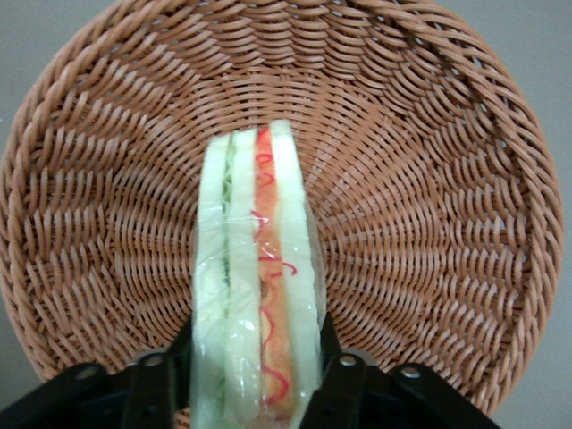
Quick sanity check: the spot at pixel (111, 139) more than 10 centimeters out from the camera? Yes or no?
=> Yes
Say whether the sandwich near (258, 295) is located less than 30 centimeters from the camera that shot this. Yes or no?
=> Yes
As seen in the photo, which lies farther from the camera: the spot at pixel (243, 302) or the spot at pixel (399, 110)?
=> The spot at pixel (399, 110)
